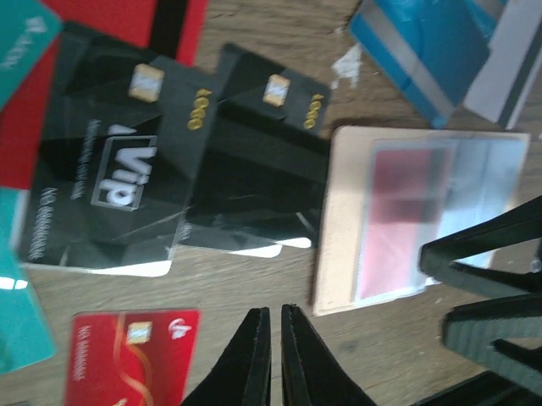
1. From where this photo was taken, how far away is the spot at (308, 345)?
Relative to the camera, the spot at (308, 345) sits at a depth of 6.8 cm.
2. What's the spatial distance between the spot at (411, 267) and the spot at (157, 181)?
Taking depth into account, the spot at (411, 267) and the spot at (157, 181) are 15.8 cm apart.
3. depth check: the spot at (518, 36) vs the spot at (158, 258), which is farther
Between the spot at (518, 36) and the spot at (158, 258), the more distant from the lens is the spot at (518, 36).
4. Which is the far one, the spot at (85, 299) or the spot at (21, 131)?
Between the spot at (85, 299) and the spot at (21, 131), the one lying at greater depth is the spot at (85, 299).
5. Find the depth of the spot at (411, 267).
From the lens, the spot at (411, 267) is about 20.5 cm away.
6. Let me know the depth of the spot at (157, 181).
From the lens, the spot at (157, 181) is about 13.0 cm away.
